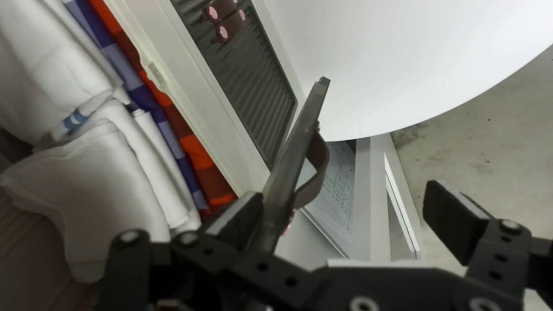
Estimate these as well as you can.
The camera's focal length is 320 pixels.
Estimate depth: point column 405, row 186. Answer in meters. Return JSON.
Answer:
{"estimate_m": 1.505}
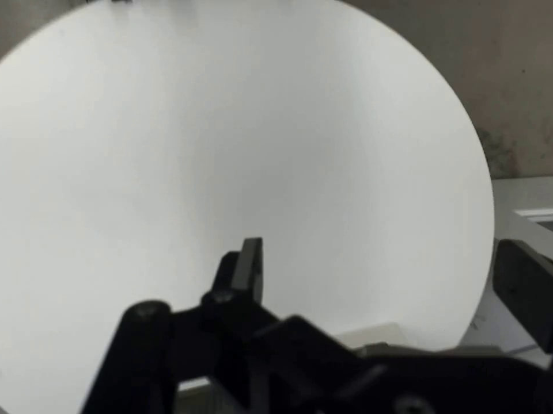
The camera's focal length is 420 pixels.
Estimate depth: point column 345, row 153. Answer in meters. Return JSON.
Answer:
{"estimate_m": 0.654}
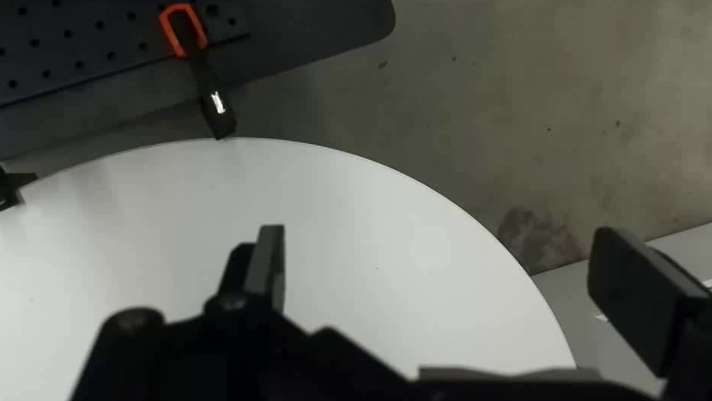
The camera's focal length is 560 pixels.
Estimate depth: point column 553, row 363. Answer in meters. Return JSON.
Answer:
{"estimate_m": 0.727}
